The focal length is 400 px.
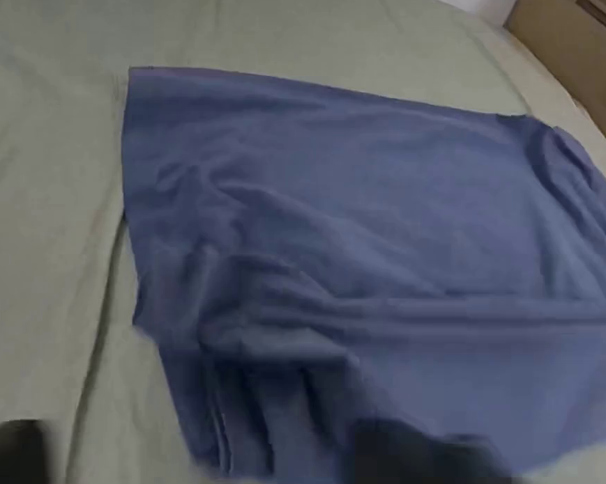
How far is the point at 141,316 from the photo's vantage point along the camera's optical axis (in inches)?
7.23

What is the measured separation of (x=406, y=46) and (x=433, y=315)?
44.5 centimetres

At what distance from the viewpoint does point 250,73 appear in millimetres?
354

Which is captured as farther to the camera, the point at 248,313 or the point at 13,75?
the point at 13,75

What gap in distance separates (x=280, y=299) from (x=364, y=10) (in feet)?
1.866

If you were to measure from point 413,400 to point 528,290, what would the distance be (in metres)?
0.161

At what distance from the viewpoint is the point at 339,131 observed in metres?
0.334

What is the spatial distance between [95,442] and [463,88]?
22.25 inches

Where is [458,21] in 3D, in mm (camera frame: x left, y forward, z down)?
(-369, 768, -475)

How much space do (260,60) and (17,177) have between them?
0.855 ft

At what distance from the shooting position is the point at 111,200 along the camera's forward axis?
0.722ft

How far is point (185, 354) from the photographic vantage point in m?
0.178

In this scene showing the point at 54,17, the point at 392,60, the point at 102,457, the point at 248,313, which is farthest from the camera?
the point at 392,60

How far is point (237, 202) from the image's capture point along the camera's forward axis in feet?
0.796

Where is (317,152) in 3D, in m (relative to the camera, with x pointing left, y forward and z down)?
(-0.013, 0.306, -0.069)

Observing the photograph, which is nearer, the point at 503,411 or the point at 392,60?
the point at 503,411

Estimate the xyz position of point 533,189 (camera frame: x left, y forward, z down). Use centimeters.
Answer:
(-25.1, 38.7, -5.6)

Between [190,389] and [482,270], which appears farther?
[482,270]

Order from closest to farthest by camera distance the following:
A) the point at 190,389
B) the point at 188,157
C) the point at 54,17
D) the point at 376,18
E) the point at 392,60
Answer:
1. the point at 190,389
2. the point at 188,157
3. the point at 54,17
4. the point at 392,60
5. the point at 376,18

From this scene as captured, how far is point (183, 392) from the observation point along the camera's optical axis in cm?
16.8

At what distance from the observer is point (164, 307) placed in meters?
0.189

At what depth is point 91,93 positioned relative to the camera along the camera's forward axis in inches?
10.86

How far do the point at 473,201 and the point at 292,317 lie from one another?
221 mm
